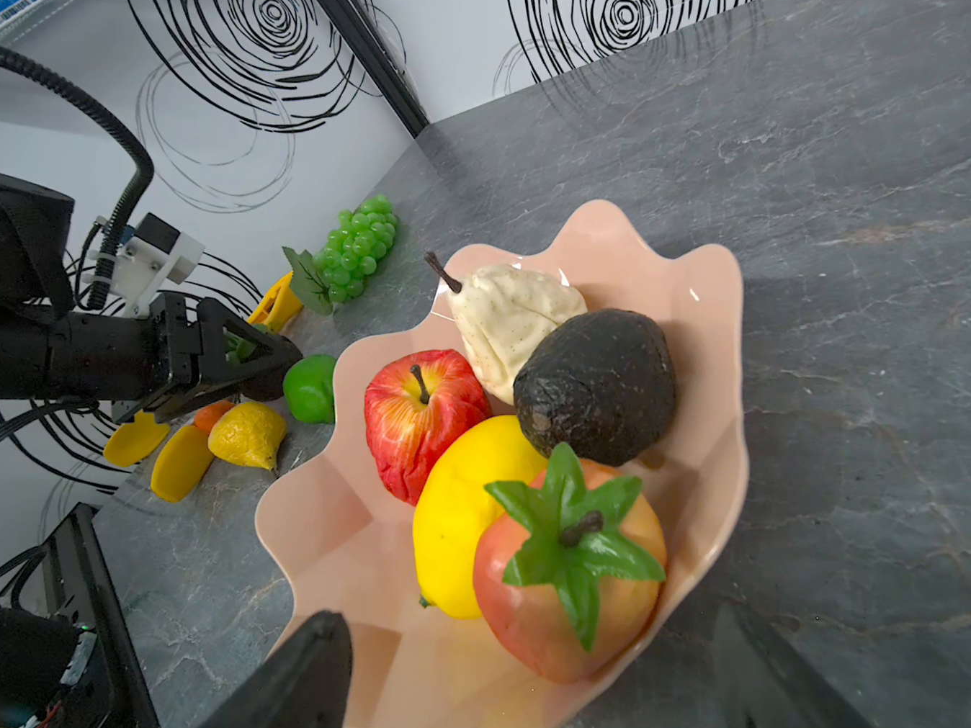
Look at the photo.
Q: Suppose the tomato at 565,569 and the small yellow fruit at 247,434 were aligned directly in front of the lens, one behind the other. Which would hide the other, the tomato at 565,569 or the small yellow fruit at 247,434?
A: the tomato
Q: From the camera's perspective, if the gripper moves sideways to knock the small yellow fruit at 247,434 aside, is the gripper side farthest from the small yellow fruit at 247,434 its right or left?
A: right
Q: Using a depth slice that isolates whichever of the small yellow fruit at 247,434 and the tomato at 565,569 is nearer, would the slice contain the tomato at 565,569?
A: yes
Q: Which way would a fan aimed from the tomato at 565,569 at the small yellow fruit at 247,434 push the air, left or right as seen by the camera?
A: left
